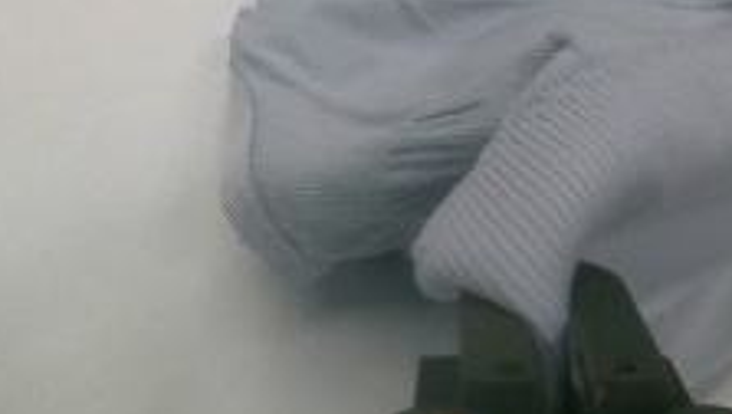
Please estimate how far the point at column 408, row 18 lies from the point at column 553, row 340. In centimetres, please. Leave out the unit. Answer: 13.8
Is the camera more than 40 cm away from the point at column 106, row 257? True or false? Answer: False
Could you estimate how far the point at column 408, row 18 is from the camera in centimetres? Leave out the unit. Answer: 20.7
